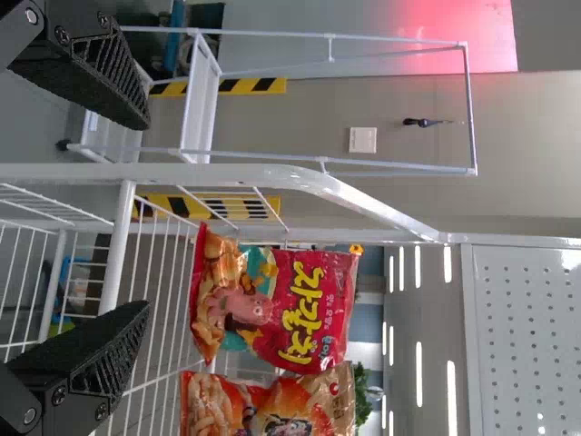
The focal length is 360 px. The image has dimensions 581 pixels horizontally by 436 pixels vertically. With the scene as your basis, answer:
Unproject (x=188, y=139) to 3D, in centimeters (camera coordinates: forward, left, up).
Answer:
(134.0, 38.2, 28.2)

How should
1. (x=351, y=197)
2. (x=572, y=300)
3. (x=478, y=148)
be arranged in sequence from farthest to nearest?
(x=478, y=148) > (x=572, y=300) > (x=351, y=197)

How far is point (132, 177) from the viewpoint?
11.39 inches

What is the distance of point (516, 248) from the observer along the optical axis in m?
0.473

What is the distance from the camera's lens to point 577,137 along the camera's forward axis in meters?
1.439

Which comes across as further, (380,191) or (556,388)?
(380,191)

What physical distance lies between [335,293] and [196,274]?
173 mm

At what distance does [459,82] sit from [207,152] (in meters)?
1.156

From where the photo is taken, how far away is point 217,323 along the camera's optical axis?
1.397ft

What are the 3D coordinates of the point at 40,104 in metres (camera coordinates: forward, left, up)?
(1.276, 0.902, 0.397)

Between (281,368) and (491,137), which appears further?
(491,137)

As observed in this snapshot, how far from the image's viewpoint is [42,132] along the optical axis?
128.8 centimetres

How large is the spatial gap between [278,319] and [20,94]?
51.57 inches

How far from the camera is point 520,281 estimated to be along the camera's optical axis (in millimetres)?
463

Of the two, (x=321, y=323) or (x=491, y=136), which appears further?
(x=491, y=136)

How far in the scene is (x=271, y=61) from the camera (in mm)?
1771

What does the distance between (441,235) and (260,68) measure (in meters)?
1.531

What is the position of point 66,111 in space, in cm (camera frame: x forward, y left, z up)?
(139.2, 87.9, 40.7)

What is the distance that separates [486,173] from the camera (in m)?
1.467

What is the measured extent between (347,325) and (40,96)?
1.394m

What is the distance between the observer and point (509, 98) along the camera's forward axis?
60.18 inches

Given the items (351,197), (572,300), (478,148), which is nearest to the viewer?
(351,197)

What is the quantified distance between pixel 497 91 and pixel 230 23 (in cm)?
138.3
